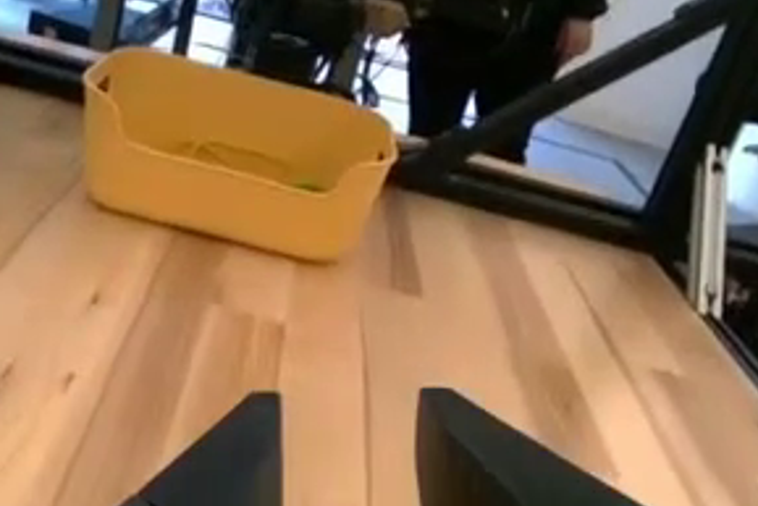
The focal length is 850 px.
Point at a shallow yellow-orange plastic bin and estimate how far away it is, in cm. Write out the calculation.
Pixel: (184, 171)
Opposite edges: (87, 118), (379, 193)
Size in pixels = √((379 − 87)² + (193 − 118)²) = 301 px
Actual size ≈ 18.9 cm
Distance = focal length × actual size ÷ size in pixels = 850 × 18.9 ÷ 301 = 53.4 cm
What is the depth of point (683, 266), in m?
0.74
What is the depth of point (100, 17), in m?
2.06
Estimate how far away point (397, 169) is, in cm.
75.6
